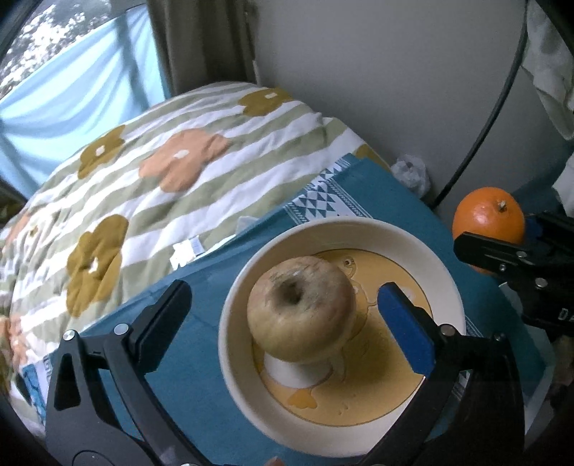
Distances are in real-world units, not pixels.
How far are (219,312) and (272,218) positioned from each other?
11.0 centimetres

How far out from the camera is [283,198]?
0.48 metres

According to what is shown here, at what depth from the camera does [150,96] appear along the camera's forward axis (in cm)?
97.5

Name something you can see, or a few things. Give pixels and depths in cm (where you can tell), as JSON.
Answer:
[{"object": "black cable", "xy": [481, 136]}, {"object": "grey wall", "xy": [377, 72], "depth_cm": 58.3}, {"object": "crumpled white bag", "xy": [411, 174], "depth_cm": 65.0}, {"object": "blue patterned cloth", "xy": [201, 358], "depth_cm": 14.9}, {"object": "pale yellow-brown apple", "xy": [300, 309], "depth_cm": 11.6}, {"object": "cream bowl", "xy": [244, 286], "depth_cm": 15.7}]

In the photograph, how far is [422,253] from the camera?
170 mm

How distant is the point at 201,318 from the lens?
0.557ft

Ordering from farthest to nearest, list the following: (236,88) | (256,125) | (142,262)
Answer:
1. (236,88)
2. (256,125)
3. (142,262)

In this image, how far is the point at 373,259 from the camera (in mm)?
194

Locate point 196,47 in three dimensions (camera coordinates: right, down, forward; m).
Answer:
(-0.465, -0.906, 0.822)

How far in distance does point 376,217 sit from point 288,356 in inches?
6.85

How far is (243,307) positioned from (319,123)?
0.61 meters

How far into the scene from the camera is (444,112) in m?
0.48

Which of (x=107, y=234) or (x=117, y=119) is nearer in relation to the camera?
(x=107, y=234)

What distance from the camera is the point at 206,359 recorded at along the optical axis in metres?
0.15

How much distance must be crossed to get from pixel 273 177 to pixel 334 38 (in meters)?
0.63

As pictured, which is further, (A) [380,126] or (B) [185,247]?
(A) [380,126]

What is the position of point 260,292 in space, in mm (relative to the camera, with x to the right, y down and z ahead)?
(-15, 44, 128)

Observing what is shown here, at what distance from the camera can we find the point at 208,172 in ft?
1.83
